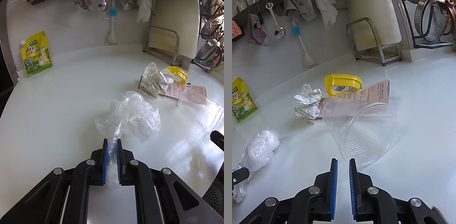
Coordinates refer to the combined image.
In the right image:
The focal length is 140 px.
1. The yellow lid near x=343, y=84 — real length? Roughly is fine.
7 centimeters
2. how far away is the bag near x=263, y=145 from the camera in this shot
Roughly is fine.
18 centimeters
3. I'd like the distance from the camera to the pink leaflet near x=364, y=93. Roughly is fine.
22 centimeters
